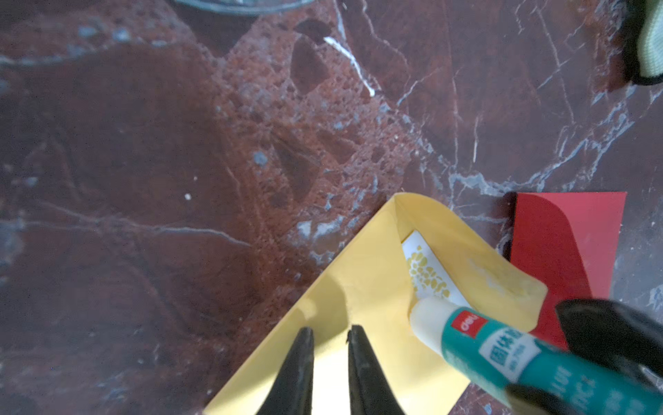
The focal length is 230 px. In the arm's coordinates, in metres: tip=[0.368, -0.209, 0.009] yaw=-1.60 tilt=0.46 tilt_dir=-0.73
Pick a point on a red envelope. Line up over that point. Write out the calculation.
Red envelope: pixel (567, 251)
Spot straight below the gripper: (327, 331)
Error right in the picture ≈ 0.122 m
Error up in the picture ≈ 0.026 m
Picture right, in the arm's axes = (cos(yaw), sin(yaw)) = (cos(-1.60), sin(-1.60)) = (-0.029, -1.000)
Picture up, in the arm's axes = (-sin(yaw), cos(yaw)) = (1.000, -0.029)
Move = error right × picture right + error up × picture up = 0.122 × (-0.029, -1.000) + 0.026 × (1.000, -0.029) = (0.022, -0.123) m
Goal = tip + move = (0.368, -0.209) + (0.022, -0.123) = (0.390, -0.332) m
Distance to move = √(0.022² + (-0.123)²) = 0.125 m
Already lined up (within 0.02 m)? 0.125 ≥ 0.02, so no
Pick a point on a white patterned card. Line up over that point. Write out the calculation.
White patterned card: pixel (427, 273)
Spot straight below the gripper: (327, 331)
Error right in the picture ≈ 0.052 m
Error up in the picture ≈ 0.018 m
Picture right, in the arm's axes = (cos(yaw), sin(yaw)) = (cos(-1.60), sin(-1.60)) = (-0.029, -1.000)
Picture up, in the arm's axes = (-sin(yaw), cos(yaw)) = (1.000, -0.029)
Move = error right × picture right + error up × picture up = 0.052 × (-0.029, -1.000) + 0.018 × (1.000, -0.029) = (0.016, -0.053) m
Goal = tip + move = (0.368, -0.209) + (0.016, -0.053) = (0.384, -0.262) m
Distance to move = √(0.016² + (-0.053)²) = 0.055 m
Already lined up (within 0.02 m)? 0.055 ≥ 0.02, so no
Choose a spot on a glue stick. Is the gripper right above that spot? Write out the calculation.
Glue stick: pixel (502, 345)
Spot straight below the gripper: (327, 331)
Error right in the picture ≈ 0.046 m
Error up in the picture ≈ 0.012 m, ignoring height (the point only appears below the landing spot because of the viewpoint)
Picture right, in the arm's axes = (cos(yaw), sin(yaw)) = (cos(-1.60), sin(-1.60)) = (-0.029, -1.000)
Picture up, in the arm's axes = (-sin(yaw), cos(yaw)) = (1.000, -0.029)
Move = error right × picture right + error up × picture up = 0.046 × (-0.029, -1.000) + 0.012 × (1.000, -0.029) = (0.011, -0.046) m
Goal = tip + move = (0.368, -0.209) + (0.011, -0.046) = (0.379, -0.255) m
Distance to move = √(0.011² + (-0.046)²) = 0.047 m
Lined up (within 0.02 m)? 0.047 ≥ 0.02, so no
